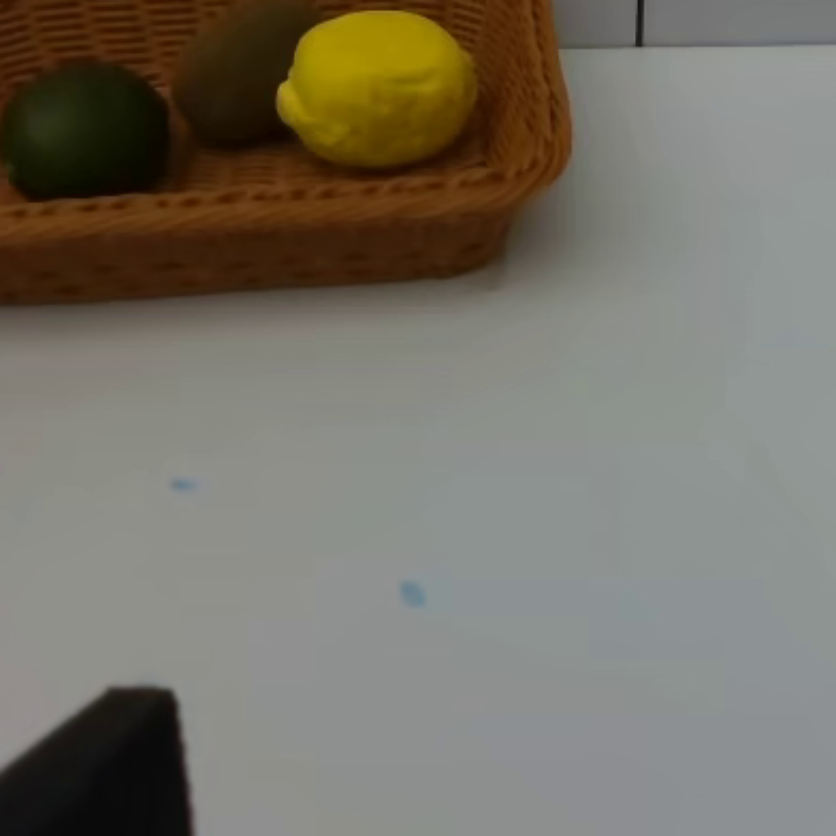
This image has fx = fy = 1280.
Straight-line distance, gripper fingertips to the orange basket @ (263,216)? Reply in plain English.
394 millimetres, roughly.

